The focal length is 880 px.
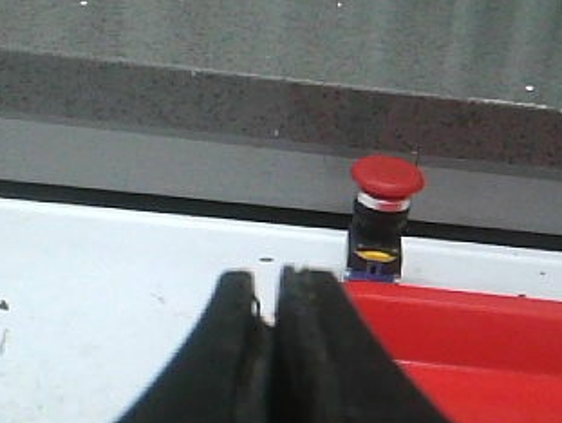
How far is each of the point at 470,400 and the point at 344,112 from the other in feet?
0.607

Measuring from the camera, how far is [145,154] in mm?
547

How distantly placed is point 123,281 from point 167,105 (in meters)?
0.109

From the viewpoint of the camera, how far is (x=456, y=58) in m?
0.596

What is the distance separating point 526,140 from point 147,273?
0.785 feet

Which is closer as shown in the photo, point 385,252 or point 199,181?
point 385,252

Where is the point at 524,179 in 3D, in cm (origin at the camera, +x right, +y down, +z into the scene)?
(15.2, -2.0, 55.2)

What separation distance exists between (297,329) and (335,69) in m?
0.452

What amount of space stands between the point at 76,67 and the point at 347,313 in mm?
436

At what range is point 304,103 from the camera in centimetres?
52.4

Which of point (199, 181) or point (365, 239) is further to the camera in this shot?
point (199, 181)

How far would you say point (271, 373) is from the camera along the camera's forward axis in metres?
0.112

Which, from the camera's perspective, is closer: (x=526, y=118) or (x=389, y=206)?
(x=389, y=206)

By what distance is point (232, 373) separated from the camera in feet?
0.306

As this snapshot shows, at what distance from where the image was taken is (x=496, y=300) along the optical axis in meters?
0.447

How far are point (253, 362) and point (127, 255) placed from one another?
0.413 m

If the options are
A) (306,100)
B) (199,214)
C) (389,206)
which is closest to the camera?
(389,206)

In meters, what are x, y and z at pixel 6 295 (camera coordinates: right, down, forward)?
(-0.140, 0.042, 0.460)

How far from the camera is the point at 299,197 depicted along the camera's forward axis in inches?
22.10

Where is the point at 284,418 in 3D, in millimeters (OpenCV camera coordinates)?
(0, 24, 106)

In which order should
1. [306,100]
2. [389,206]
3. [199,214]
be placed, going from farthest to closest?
[199,214] > [306,100] > [389,206]

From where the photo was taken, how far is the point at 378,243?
47.1cm

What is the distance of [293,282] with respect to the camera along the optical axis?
11.7 cm
